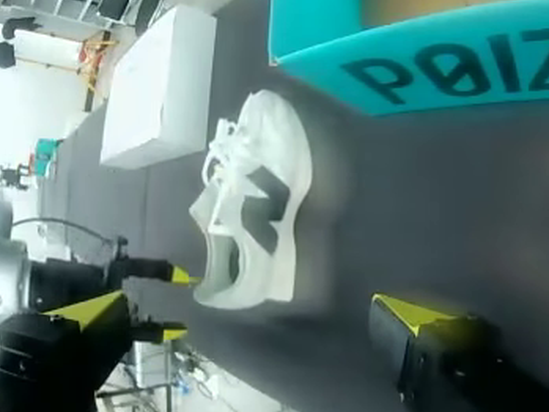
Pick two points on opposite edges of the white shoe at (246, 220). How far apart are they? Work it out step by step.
True size ≈ 27.7 cm
Opposite edges: (233, 308), (267, 92)
Size in pixels = √((267 - 233)² + (308 - 92)²) = 219 px
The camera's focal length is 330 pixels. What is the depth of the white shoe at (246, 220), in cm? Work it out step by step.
Depth = focal length × true size / size in pixels = 330 × 27.7 / 219 = 41.7 cm
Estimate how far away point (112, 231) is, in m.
1.00
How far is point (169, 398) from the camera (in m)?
2.02
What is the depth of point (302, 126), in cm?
43.5
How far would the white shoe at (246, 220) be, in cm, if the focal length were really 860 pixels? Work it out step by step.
Depth = focal length × true size / size in pixels = 860 × 27.7 / 219 = 108.8 cm
